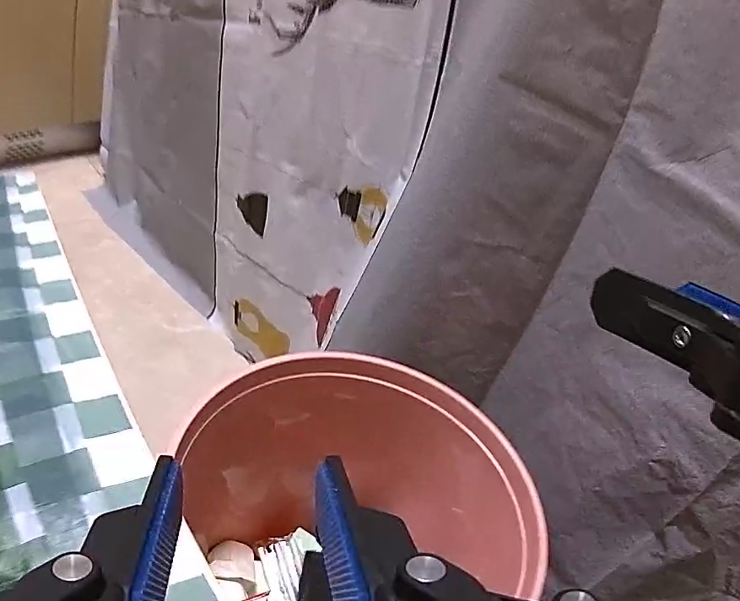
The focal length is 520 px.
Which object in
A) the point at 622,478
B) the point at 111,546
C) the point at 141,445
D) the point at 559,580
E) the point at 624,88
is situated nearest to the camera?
the point at 111,546

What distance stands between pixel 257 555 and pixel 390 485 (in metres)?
0.137

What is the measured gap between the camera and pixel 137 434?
0.239 m

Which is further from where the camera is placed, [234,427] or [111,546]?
[234,427]

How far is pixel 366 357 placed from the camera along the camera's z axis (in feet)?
1.277

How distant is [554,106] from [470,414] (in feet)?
0.743

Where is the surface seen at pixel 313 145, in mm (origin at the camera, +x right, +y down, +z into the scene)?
(-55, -163, 530)

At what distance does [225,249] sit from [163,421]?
252mm

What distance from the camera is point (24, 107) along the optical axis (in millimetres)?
942

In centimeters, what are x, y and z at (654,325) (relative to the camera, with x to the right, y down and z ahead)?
(9.0, 0.6, 14.4)

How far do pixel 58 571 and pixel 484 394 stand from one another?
0.405 meters

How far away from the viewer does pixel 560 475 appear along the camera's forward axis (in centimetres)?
37.7

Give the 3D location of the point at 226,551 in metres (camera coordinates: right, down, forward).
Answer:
(-0.119, 0.222, 0.407)

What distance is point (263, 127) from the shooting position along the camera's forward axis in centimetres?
57.1

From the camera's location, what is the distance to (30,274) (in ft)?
1.004

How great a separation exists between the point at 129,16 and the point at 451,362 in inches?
33.49

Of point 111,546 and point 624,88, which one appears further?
point 624,88

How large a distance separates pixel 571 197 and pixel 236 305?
1.648 feet

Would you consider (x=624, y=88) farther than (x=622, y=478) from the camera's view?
No

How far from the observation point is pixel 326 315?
1.924ft

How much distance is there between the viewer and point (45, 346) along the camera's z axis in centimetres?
26.0

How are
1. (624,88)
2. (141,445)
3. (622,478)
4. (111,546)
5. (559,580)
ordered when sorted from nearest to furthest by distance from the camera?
(111,546), (141,445), (624,88), (622,478), (559,580)

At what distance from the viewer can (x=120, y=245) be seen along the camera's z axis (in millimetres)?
881
